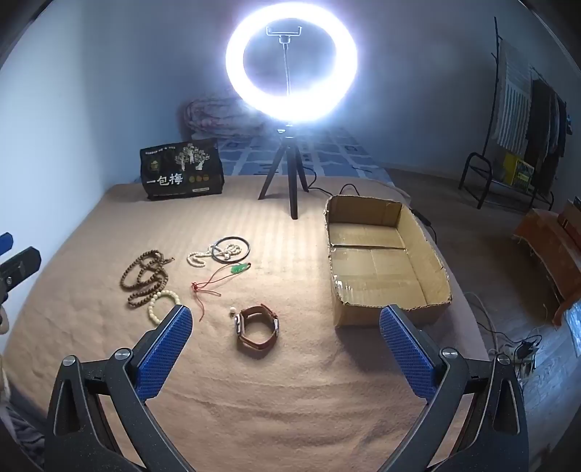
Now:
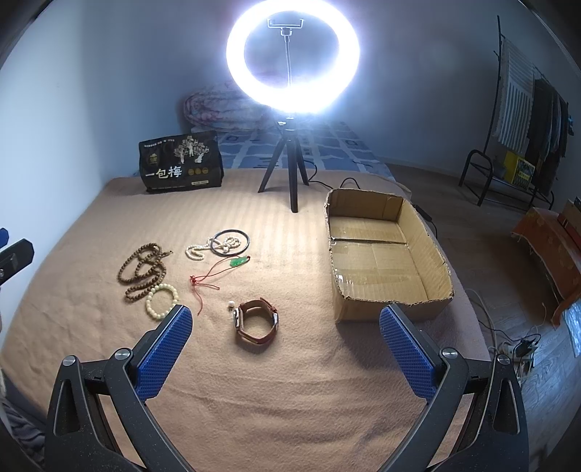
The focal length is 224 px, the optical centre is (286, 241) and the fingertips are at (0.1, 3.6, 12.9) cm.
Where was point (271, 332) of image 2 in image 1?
[272, 337]
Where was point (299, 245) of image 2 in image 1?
[298, 252]
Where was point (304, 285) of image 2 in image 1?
[304, 291]
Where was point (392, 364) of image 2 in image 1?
[391, 368]
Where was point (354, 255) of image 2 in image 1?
[353, 261]
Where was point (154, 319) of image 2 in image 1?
[157, 325]
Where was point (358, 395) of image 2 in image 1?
[358, 399]
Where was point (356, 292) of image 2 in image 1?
[355, 298]
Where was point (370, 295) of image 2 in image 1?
[369, 300]
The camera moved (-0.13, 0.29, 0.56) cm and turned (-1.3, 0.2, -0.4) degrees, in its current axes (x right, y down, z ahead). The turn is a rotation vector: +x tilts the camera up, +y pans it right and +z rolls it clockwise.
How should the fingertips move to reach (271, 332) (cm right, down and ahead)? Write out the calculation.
In image 1: (272, 337)
Lens distortion: small
With the camera's turn undone = (272, 337) rotated by (1.3, -0.2, 0.4) degrees = (271, 331)
Shift in y = 331 - 332 = -1 px, too small to triangulate
Depth by eye: about 25.4 cm
Right of the camera: about -1.8 cm
Down from the camera: about 10.9 cm
Offset = (right, down, depth) - fingertips = (-1.8, 10.9, 25.4) - (0.1, 3.6, 12.9) = (-1.9, 7.3, 12.5) cm
Would the fingertips close on that exact spot? no
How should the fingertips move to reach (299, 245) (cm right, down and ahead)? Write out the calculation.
In image 1: (298, 252)
Lens distortion: small
With the camera's turn undone = (298, 252) rotated by (1.3, -0.2, 0.4) degrees = (297, 247)
Shift in x = 297 - 299 = -2 px, too small to triangulate
Depth by eye: about 39.5 cm
Right of the camera = (x - centre x) * depth / focal length = (299 - 286) * 39.5 / 224 = 2.3 cm
Down from the camera = (y - centre y) * depth / focal length = (245 - 241) * 39.5 / 224 = 0.7 cm
Offset = (right, down, depth) - fingertips = (2.3, 0.7, 39.5) - (0.1, 3.6, 12.9) = (2.2, -2.9, 26.6) cm
Would the fingertips close on that exact spot? no
